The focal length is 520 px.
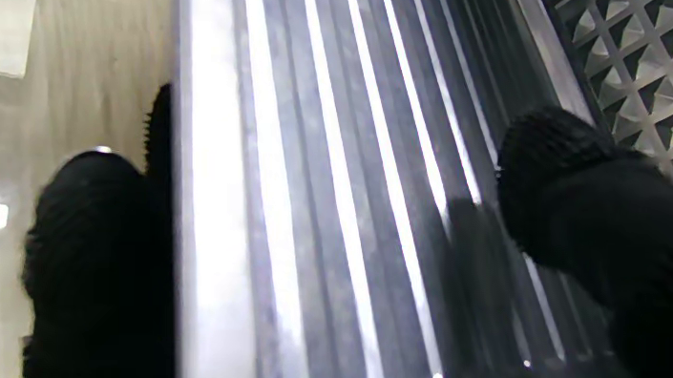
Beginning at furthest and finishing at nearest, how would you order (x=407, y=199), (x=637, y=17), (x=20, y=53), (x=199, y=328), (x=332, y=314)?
(x=637, y=17), (x=20, y=53), (x=407, y=199), (x=332, y=314), (x=199, y=328)

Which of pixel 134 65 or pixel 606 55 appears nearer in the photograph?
pixel 134 65

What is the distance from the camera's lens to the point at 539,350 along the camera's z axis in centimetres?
11.0

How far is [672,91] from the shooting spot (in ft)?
0.790

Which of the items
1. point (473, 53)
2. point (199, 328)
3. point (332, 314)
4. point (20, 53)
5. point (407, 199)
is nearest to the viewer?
point (199, 328)

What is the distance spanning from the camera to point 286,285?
0.082 metres

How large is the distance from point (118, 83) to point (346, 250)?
0.428 feet

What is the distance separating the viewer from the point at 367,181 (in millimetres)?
102

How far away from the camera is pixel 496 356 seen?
10.3 cm

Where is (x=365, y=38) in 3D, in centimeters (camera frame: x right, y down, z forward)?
(0.7, -3.5, 12.1)

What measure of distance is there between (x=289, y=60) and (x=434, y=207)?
42mm

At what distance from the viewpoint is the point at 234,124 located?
0.266 ft

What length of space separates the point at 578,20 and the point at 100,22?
24.5 cm

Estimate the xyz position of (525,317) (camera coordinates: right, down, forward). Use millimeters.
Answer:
(42, 28, 112)

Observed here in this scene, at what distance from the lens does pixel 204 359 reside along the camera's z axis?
6.4 cm

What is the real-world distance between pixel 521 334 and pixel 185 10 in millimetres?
90

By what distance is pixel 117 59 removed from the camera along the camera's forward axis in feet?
0.629

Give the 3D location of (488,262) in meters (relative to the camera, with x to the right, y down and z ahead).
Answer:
(0.034, 0.016, 0.113)

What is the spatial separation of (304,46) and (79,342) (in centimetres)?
6.5

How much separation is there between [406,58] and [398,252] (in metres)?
0.052

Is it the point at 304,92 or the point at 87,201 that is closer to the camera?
the point at 87,201

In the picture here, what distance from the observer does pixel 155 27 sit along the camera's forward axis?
0.678ft

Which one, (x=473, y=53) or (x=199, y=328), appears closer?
(x=199, y=328)
